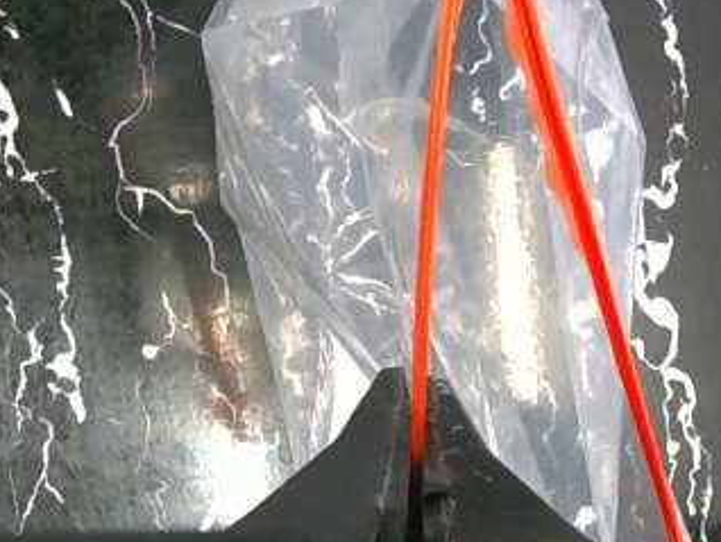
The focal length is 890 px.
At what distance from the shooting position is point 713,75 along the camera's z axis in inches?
16.03

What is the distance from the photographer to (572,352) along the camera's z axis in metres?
0.407

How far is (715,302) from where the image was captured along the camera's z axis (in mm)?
425

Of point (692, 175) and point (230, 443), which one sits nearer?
point (230, 443)

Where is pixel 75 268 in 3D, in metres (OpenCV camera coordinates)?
(-0.103, -0.001, 0.330)

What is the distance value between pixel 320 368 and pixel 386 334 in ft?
0.100

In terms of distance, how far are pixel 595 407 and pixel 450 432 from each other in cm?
32.0

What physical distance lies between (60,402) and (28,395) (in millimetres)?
11

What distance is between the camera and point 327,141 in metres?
0.351

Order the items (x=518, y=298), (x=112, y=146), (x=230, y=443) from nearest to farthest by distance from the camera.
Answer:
1. (x=112, y=146)
2. (x=230, y=443)
3. (x=518, y=298)

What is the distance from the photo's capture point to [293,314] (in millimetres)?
358

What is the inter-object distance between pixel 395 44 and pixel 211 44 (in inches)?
2.84

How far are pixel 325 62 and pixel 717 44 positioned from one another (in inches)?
7.59

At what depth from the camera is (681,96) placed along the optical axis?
0.403 meters

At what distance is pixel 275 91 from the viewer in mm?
342

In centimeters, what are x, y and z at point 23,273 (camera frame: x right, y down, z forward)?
(-11.9, 0.1, 32.5)

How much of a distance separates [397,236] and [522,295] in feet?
0.222

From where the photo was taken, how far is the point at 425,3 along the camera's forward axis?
0.356 metres

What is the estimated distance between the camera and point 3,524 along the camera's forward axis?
0.333 meters

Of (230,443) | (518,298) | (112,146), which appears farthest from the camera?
(518,298)

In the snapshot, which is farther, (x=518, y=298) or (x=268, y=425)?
(x=518, y=298)

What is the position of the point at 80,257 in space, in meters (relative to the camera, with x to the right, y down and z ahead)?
(-0.101, -0.005, 0.330)
